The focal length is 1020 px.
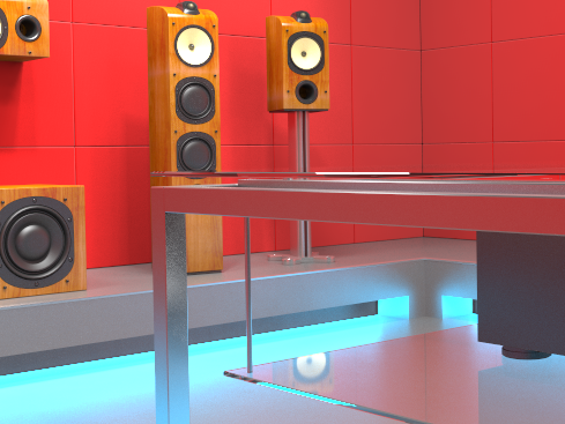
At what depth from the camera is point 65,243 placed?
11.7ft

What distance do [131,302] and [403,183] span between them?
2.73m

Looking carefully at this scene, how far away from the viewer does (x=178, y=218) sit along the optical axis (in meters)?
1.03

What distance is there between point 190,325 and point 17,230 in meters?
0.67

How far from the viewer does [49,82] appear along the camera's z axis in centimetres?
416

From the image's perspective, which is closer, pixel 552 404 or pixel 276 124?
pixel 552 404

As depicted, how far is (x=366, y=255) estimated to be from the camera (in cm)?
454

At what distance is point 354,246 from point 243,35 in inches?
45.3

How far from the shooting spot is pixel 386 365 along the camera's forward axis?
1084mm

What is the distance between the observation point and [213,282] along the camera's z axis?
3711 millimetres

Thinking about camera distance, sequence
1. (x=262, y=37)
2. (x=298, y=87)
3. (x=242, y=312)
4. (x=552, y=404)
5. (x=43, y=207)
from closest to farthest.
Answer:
(x=552, y=404) → (x=43, y=207) → (x=242, y=312) → (x=298, y=87) → (x=262, y=37)

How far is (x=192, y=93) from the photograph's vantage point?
3.93 m

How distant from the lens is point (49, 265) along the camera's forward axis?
139 inches

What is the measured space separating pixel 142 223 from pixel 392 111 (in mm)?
1561

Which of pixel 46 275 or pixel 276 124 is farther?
pixel 276 124

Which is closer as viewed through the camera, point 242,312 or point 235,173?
point 235,173

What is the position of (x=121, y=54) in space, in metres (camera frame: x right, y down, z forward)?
(-0.67, -0.66, 4.35)

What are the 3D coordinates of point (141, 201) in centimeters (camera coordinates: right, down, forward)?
(-59, -5, 443)

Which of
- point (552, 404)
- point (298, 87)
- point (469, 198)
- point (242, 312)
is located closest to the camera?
point (469, 198)

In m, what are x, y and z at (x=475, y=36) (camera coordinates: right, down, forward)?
(0.98, -0.89, 5.11)

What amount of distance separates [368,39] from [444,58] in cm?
43

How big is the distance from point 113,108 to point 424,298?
154 centimetres

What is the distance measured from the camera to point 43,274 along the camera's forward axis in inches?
138
